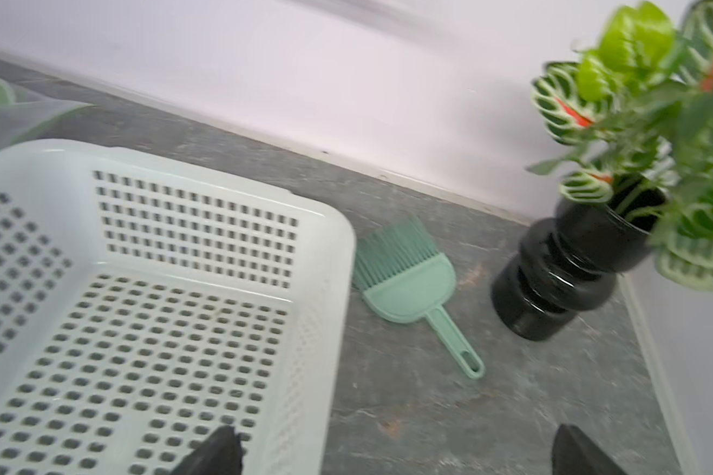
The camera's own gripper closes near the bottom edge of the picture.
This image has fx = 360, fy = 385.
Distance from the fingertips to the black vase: 306 mm.
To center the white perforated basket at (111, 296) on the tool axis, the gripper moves 253 mm to the left and 96 mm down.
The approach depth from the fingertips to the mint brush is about 295 mm.
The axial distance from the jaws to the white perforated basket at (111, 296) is 205 mm.
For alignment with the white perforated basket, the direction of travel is left.
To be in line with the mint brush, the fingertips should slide 9 mm to the right.
